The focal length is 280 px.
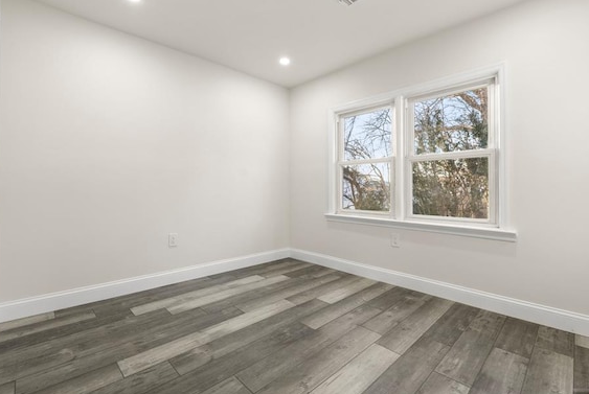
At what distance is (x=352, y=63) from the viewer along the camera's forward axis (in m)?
3.33

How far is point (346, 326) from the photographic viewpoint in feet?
6.86

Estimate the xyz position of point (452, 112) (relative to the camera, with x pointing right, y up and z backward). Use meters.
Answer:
(1.52, 0.81, -2.65)

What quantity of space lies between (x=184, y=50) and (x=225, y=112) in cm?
75

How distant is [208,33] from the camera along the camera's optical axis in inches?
109

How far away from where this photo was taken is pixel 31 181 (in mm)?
2326

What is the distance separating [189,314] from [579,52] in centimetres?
351

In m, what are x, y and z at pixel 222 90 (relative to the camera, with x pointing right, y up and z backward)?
(-0.87, 1.29, -3.44)

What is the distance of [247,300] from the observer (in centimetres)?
259

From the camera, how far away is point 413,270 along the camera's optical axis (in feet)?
9.21

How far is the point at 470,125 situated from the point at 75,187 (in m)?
3.54

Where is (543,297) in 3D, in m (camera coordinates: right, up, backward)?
(1.90, -0.77, -2.08)

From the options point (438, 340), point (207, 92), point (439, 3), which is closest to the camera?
point (438, 340)

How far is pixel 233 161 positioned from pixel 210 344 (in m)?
2.21

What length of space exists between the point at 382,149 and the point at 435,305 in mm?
1696

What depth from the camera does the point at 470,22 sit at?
2.44m

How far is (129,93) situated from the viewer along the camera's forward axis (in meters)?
2.77

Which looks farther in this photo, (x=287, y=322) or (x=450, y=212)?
(x=450, y=212)

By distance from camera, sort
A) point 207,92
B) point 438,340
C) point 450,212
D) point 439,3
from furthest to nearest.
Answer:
point 207,92 → point 450,212 → point 439,3 → point 438,340

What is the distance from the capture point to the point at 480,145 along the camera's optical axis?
8.07ft

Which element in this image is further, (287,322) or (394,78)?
(394,78)

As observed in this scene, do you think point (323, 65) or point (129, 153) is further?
point (323, 65)

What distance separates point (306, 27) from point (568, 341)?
320 centimetres
